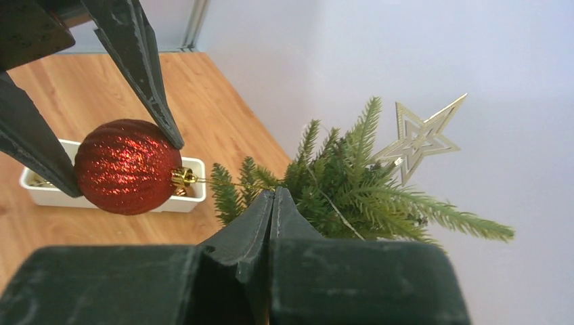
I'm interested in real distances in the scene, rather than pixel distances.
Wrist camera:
The vector from the spot at pixel (296,202) to the spot at pixel (309,106) has a length of 50.6 centimetres.
Looking at the spot at pixel (195,80) and the spot at pixel (103,80), the camera sits closer to the spot at pixel (103,80).
Seen from the camera, of the spot at pixel (18,126) and the spot at pixel (296,202) the further one is the spot at pixel (296,202).
